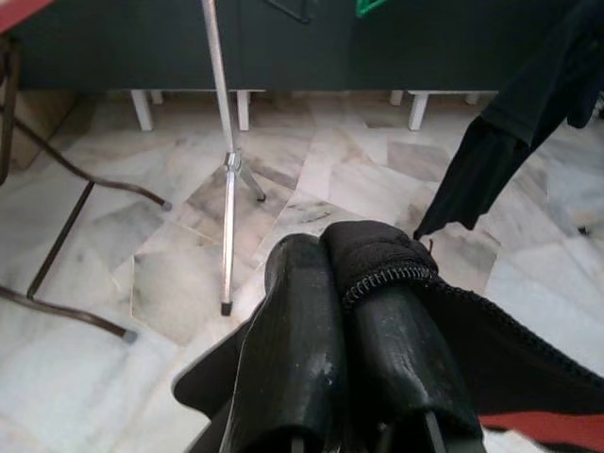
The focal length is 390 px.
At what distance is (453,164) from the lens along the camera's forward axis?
2.531 ft

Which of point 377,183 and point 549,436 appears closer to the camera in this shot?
point 549,436

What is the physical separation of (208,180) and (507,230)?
3.121ft

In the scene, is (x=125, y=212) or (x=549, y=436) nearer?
(x=549, y=436)

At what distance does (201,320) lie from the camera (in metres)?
0.90

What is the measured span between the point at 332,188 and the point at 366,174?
0.15m

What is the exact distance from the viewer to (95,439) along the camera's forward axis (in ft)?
2.39

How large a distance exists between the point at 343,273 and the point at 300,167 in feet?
4.19

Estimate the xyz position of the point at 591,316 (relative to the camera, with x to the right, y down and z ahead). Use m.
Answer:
(0.707, 0.226, 0.939)

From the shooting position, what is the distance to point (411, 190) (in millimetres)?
1263

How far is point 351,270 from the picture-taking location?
0.07 meters

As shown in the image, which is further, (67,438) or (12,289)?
(12,289)

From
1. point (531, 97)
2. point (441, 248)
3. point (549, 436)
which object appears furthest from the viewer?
point (441, 248)

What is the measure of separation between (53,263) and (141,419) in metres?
0.51

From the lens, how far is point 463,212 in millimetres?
838

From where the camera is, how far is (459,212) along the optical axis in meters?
0.84

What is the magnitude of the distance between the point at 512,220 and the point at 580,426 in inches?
48.25

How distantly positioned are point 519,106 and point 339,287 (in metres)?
0.68

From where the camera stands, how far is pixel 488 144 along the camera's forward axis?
26.91 inches

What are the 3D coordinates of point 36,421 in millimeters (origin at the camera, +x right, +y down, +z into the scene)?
(-526, 385, 749)

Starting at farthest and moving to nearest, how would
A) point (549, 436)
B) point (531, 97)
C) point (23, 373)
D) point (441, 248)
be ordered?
point (441, 248), point (23, 373), point (531, 97), point (549, 436)

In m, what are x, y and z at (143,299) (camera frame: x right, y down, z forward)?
(-0.393, 0.182, 0.935)

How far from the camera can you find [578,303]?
0.96 m
